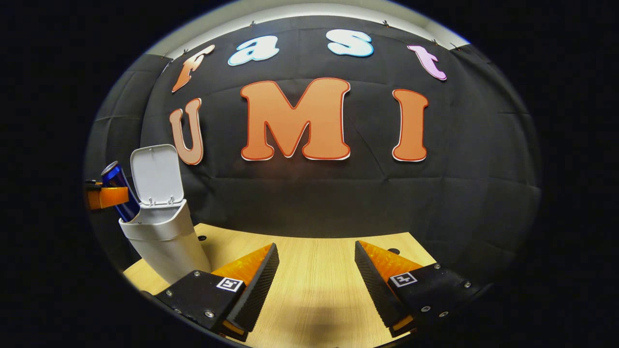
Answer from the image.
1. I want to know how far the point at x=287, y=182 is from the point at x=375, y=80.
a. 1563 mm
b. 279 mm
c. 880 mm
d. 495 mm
d
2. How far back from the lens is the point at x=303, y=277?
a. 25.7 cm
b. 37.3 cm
b
